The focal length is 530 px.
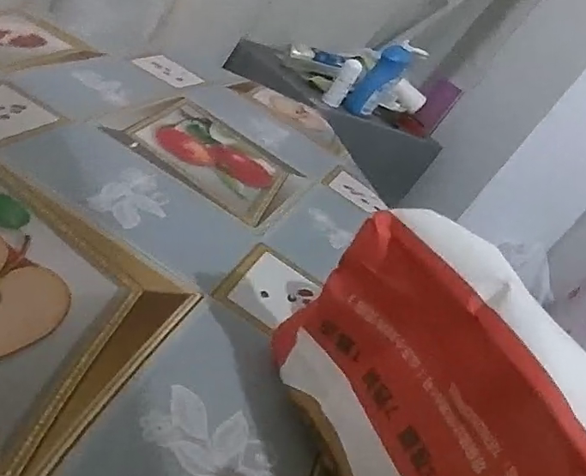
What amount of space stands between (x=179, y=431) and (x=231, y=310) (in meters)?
0.08

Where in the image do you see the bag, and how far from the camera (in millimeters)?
(457, 394), 126 millimeters

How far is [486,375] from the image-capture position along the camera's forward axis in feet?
0.40

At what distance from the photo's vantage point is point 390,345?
0.502 feet

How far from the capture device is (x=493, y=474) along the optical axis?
0.360 ft

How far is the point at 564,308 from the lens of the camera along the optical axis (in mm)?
1492

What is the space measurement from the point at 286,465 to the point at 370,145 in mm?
1060

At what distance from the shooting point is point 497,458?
110mm

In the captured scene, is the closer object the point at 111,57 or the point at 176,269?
the point at 176,269

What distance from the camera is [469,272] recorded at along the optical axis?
0.478ft

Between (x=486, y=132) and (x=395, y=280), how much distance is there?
4.461ft

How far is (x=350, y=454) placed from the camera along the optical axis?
157 mm

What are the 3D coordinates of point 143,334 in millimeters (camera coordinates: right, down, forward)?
(-57, 35, 195)

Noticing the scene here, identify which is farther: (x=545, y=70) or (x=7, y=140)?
(x=545, y=70)

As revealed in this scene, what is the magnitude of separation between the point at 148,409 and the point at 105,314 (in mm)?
45

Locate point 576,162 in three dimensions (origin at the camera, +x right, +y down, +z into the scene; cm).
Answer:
(82.8, -26.7, 142.2)

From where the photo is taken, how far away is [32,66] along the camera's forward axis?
345 millimetres

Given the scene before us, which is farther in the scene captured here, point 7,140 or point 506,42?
point 506,42
